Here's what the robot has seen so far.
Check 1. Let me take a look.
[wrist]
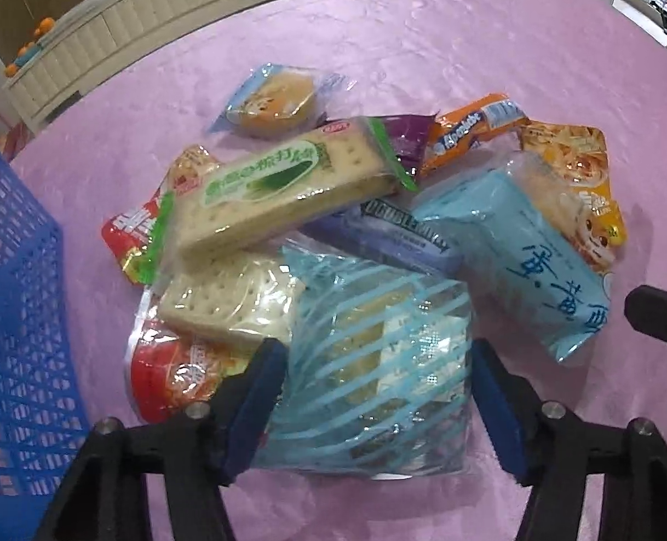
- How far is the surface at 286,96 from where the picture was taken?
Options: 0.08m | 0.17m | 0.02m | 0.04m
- 0.17m
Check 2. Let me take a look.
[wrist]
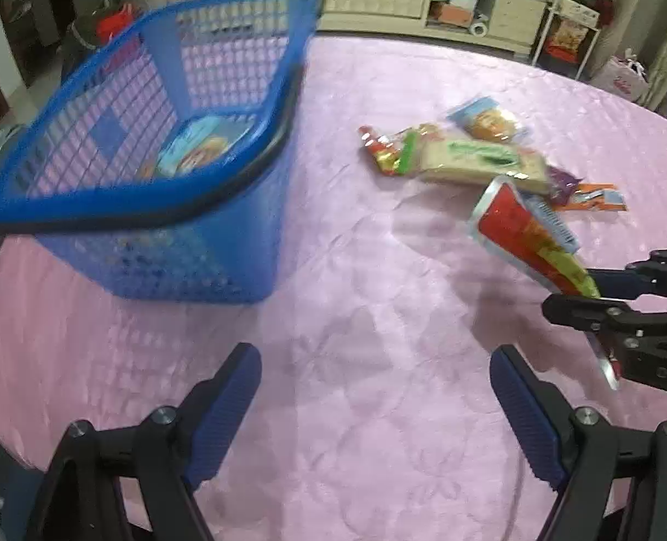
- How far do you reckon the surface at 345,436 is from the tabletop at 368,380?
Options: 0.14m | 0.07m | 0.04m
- 0.04m
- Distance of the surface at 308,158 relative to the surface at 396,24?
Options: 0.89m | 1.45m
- 1.45m
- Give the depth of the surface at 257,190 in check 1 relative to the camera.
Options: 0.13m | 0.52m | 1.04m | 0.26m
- 0.13m
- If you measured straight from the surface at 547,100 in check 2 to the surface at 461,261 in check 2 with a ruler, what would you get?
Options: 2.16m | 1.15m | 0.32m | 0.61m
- 0.32m
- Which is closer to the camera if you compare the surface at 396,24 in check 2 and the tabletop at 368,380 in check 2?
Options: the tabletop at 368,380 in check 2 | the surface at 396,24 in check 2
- the tabletop at 368,380 in check 2
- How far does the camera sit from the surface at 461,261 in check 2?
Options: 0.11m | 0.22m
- 0.22m
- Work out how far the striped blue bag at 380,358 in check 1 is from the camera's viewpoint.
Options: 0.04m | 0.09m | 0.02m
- 0.09m
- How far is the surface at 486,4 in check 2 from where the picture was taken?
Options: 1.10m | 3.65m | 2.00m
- 1.10m
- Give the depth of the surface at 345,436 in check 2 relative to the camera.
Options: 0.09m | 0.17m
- 0.17m
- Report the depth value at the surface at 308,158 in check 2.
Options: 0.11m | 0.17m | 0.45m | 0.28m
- 0.28m
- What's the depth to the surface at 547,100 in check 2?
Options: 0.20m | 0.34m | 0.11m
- 0.34m
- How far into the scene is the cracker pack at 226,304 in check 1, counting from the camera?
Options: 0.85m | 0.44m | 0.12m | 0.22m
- 0.12m
